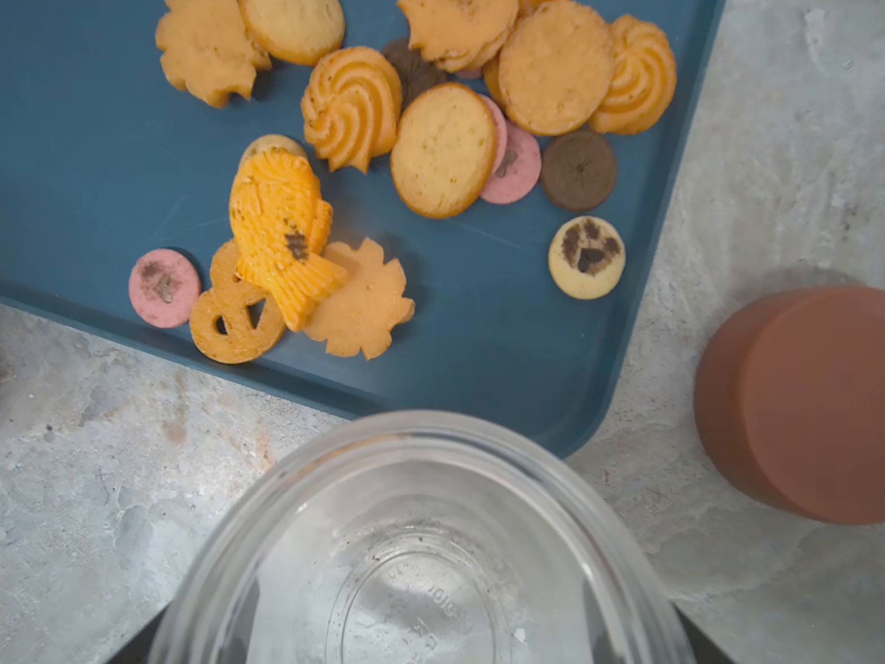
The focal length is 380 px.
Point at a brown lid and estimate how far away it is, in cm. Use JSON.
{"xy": [834, 389], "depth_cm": 14.3}
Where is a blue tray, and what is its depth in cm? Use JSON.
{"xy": [58, 165], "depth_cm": 16.8}
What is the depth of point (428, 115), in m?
0.140
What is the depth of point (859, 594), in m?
0.154
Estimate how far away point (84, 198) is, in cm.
16.7
